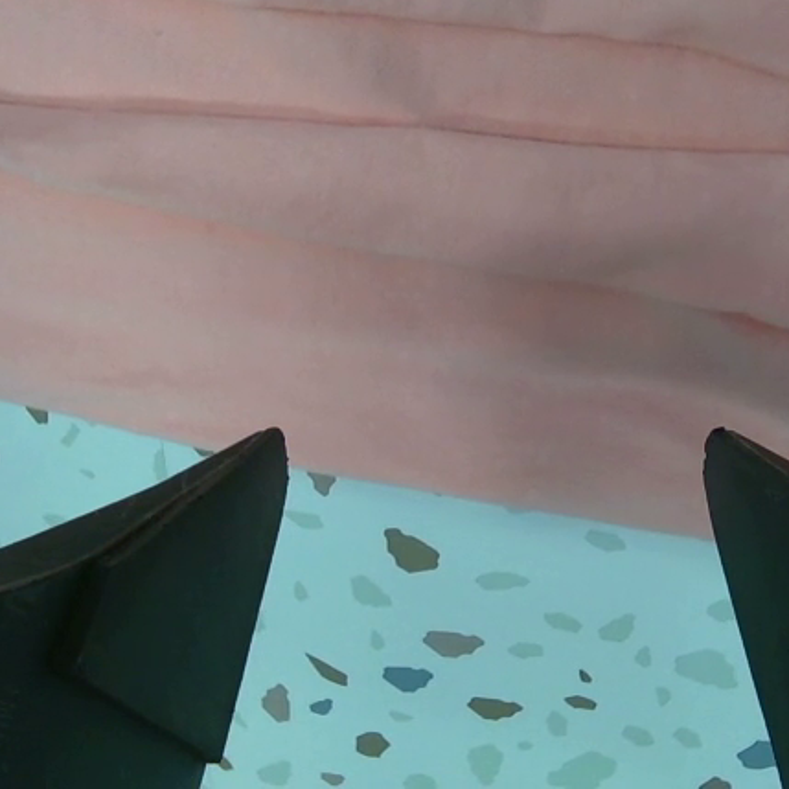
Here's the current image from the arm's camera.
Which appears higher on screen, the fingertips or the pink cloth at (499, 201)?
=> The pink cloth at (499, 201).
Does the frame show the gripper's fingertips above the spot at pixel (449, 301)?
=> No.
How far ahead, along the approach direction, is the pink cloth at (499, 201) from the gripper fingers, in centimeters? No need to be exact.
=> 6cm.
